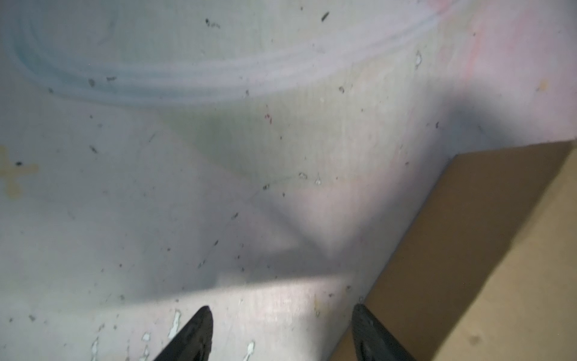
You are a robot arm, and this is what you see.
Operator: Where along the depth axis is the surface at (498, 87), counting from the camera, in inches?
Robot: 4.8 in
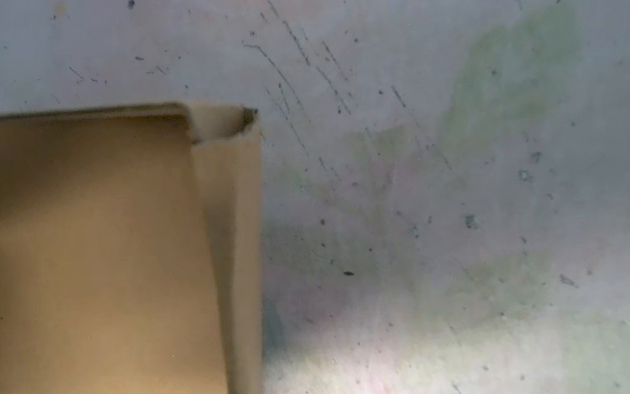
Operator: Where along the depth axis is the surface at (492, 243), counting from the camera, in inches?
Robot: 5.8 in
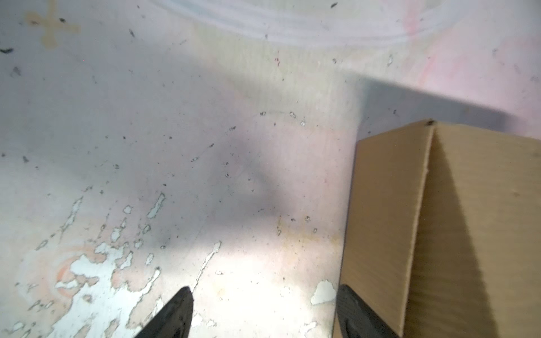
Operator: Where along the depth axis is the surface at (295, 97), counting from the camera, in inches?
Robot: 5.3 in
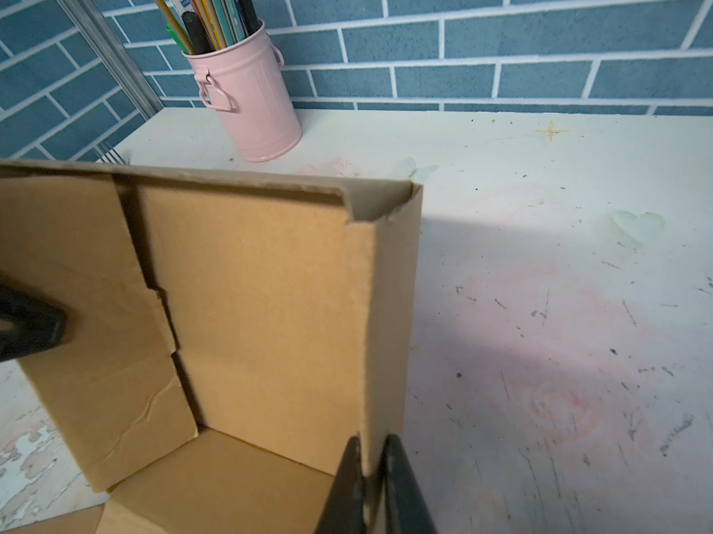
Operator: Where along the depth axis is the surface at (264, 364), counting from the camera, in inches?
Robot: 5.7 in
